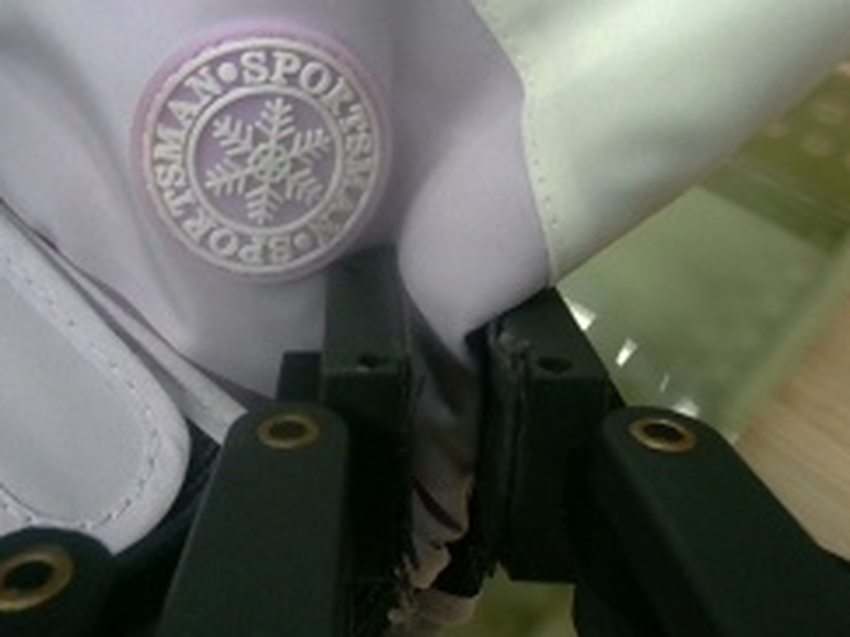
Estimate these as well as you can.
37 mm of clearance, enough for the round raised badge? (Y/N) -> Y
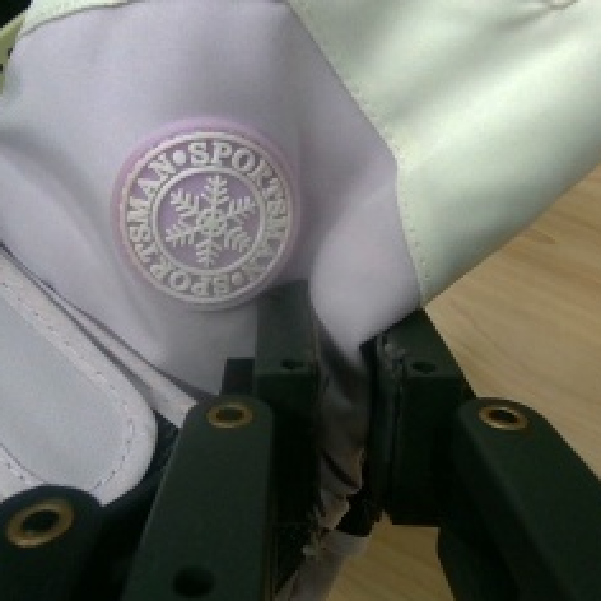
62 mm of clearance, enough for the round snowflake badge? (Y/N) -> Y
